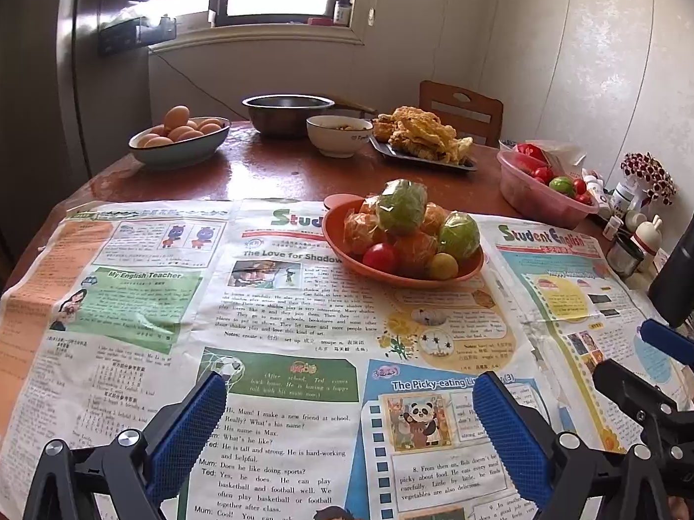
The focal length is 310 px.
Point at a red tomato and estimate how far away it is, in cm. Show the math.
Pixel: (382, 257)
Endpoints: (366, 251), (396, 261)
Span in the image = sqrt((396 - 366)^2 + (261 - 251)^2) = 32 px
True span: about 2.6 cm
Depth = focal length * true span / span in the image = 310 * 2.6 / 32 = 25.2 cm
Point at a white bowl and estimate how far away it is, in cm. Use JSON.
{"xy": [336, 143], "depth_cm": 44.9}
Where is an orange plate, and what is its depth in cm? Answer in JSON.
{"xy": [336, 217], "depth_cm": 29.4}
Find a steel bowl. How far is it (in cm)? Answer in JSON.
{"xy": [278, 116], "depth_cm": 48.5}
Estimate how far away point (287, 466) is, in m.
0.147
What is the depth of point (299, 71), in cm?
102.2
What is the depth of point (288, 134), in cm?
52.4
